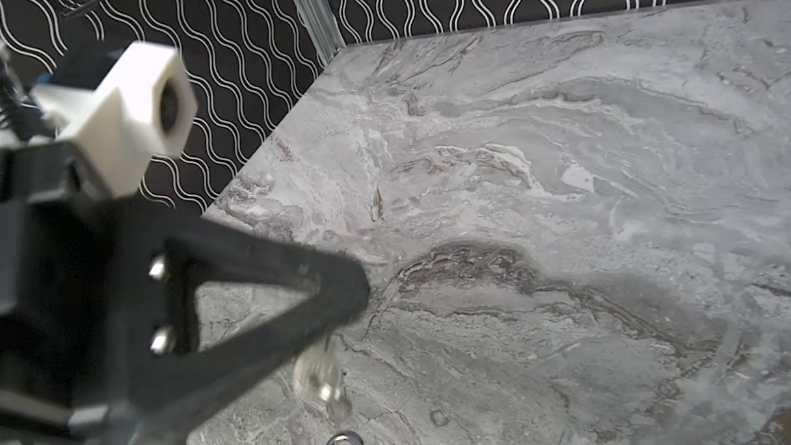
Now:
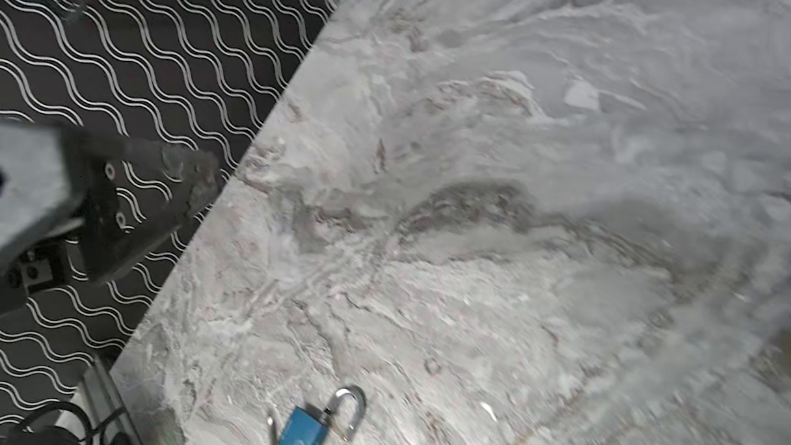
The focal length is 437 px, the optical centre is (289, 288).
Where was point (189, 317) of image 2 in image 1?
hidden
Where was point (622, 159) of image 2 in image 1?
[619, 238]
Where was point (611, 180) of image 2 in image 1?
[611, 256]
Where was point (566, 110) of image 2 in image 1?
[564, 188]
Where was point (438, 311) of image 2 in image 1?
[442, 363]
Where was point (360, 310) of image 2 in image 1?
[358, 354]
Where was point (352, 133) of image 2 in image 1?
[347, 179]
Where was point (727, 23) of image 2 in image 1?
[703, 136]
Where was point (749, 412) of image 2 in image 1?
out of view
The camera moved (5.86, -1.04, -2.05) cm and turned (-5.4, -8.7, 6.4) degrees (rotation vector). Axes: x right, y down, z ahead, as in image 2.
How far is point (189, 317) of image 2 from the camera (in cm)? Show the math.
Same point in image 1: hidden, so can't triangulate
Depth by eye ≈ 59.2 cm
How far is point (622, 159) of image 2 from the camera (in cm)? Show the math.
Same point in image 1: (619, 238)
Lens distortion: small, but non-square pixels can throw off triangulation
Depth by eye ≈ 30.3 cm
